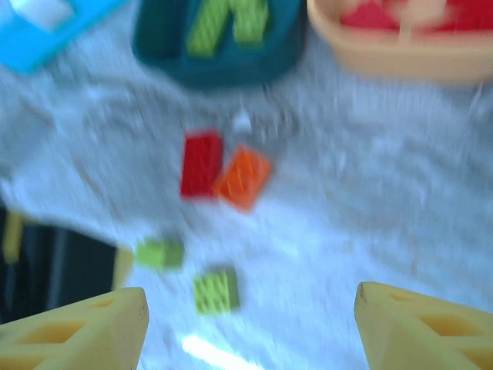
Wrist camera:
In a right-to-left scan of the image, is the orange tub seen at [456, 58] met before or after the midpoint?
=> before
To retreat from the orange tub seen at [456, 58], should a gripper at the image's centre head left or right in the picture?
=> left
